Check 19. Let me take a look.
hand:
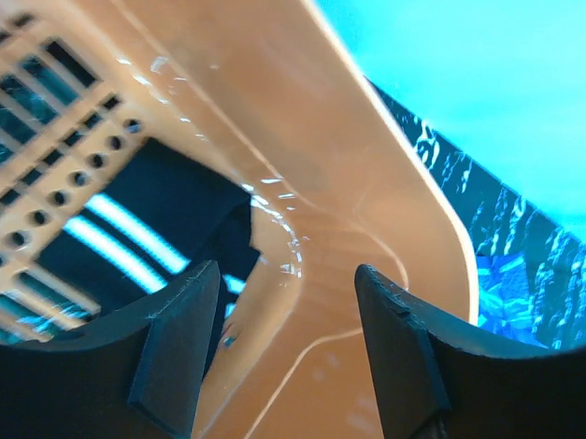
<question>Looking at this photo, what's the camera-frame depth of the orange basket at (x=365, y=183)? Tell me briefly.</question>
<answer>Approximately 19.4 centimeters.</answer>
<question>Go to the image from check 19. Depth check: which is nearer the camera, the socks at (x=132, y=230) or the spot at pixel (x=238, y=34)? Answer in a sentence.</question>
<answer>That would be the spot at pixel (x=238, y=34).</answer>
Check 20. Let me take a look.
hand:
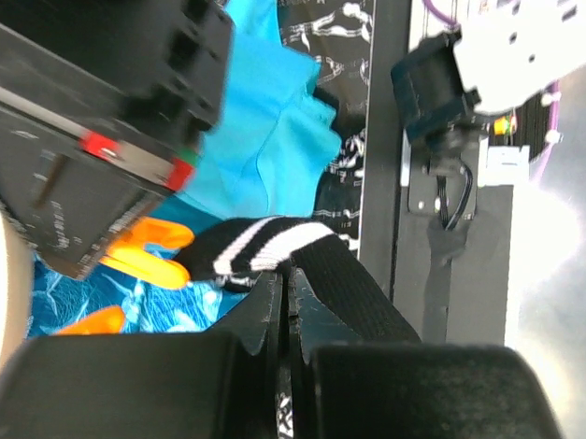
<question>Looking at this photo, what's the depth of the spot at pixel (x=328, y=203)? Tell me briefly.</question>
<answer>Looks like 44.2 centimeters.</answer>
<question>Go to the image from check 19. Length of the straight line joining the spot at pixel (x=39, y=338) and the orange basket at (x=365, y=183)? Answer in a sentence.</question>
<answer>It comes to 21.5 centimeters.</answer>
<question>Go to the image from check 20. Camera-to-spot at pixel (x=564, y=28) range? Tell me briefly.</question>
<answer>21.4 centimeters.</answer>
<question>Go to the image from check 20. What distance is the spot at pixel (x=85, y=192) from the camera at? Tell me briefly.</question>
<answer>Roughly 9.7 centimeters from the viewpoint.</answer>
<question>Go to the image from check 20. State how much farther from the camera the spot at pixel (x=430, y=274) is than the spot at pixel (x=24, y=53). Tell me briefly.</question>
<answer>35.6 centimeters more distance.</answer>
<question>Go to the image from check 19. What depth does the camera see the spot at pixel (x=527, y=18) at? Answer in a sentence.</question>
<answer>It's roughly 23.1 centimeters from the lens.</answer>
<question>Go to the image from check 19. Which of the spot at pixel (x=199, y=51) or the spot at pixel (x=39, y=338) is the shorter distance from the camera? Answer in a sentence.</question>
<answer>I'd say the spot at pixel (x=199, y=51).</answer>
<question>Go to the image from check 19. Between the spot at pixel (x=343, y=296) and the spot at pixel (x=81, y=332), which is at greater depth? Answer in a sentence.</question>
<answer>The farther one is the spot at pixel (x=343, y=296).</answer>
